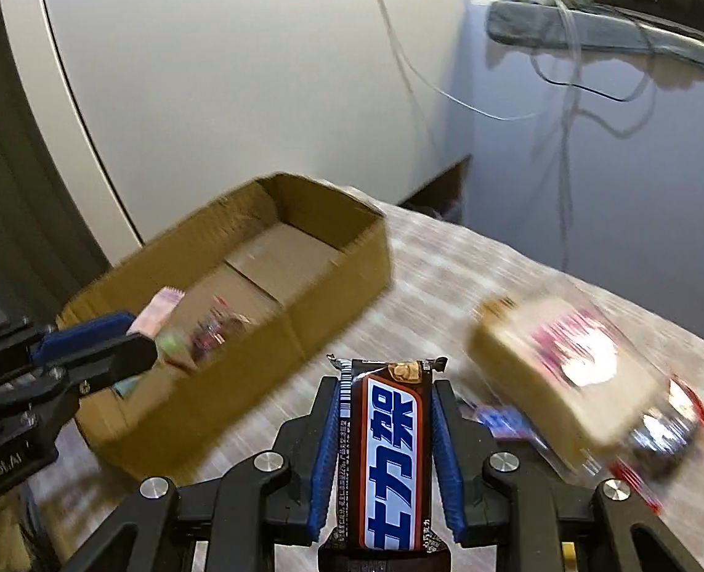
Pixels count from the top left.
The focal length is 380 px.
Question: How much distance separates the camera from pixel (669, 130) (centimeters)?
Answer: 39.1 cm

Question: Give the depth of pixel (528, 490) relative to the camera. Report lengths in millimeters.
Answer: 63 mm

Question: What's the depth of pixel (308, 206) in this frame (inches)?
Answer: 13.8 in

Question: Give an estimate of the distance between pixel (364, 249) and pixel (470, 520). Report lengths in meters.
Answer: 0.208 m

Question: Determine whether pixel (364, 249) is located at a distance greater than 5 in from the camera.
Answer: Yep

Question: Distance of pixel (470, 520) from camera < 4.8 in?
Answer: Yep

